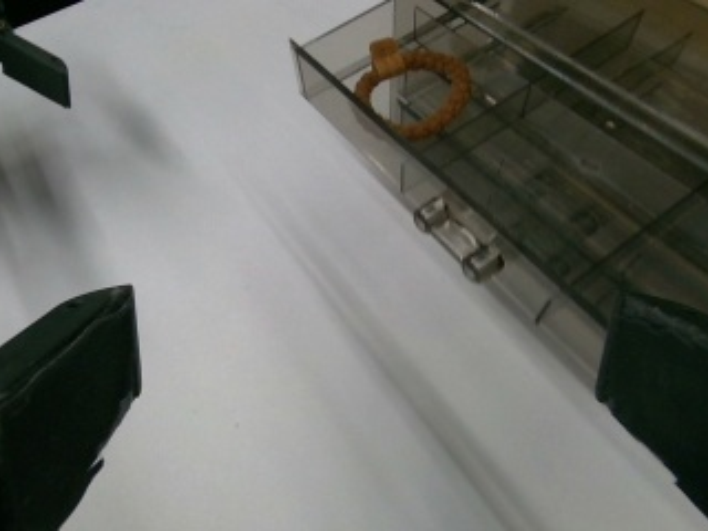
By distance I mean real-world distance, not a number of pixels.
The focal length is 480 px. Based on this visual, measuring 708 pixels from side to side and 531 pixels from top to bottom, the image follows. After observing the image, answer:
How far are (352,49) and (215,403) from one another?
18.0 centimetres

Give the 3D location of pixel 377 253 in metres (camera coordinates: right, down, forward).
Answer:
(0.012, -0.007, 0.267)

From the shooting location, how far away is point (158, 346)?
0.245 m

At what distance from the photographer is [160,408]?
8.98 inches

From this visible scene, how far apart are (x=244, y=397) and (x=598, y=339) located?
15.7 centimetres

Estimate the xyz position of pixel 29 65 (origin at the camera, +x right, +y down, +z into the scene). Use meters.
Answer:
(-0.173, -0.107, 0.242)

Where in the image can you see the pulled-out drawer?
(470,189)

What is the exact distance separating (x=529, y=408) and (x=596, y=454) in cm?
3.0

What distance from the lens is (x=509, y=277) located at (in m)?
0.160

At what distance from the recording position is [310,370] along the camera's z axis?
0.234m

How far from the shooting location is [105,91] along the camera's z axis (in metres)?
0.355

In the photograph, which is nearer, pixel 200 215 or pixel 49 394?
pixel 49 394

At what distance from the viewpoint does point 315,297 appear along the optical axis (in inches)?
10.02

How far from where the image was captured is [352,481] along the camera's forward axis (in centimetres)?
20.8

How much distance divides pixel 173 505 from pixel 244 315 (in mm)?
94

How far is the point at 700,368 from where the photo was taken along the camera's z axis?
0.073 m

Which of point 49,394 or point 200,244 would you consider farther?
point 200,244

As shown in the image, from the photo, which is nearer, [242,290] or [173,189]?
[242,290]
